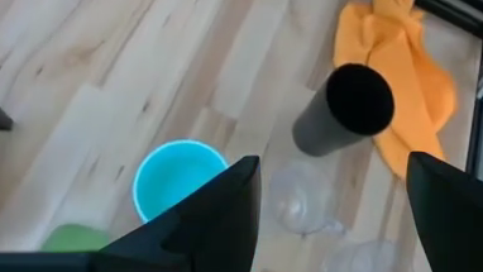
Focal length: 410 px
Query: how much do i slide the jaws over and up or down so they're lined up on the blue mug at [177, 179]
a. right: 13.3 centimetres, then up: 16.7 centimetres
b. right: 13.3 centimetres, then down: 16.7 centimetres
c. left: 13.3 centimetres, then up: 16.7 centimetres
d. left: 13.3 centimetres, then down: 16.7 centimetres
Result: d
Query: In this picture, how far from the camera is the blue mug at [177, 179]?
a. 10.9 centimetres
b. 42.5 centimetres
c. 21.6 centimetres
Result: b
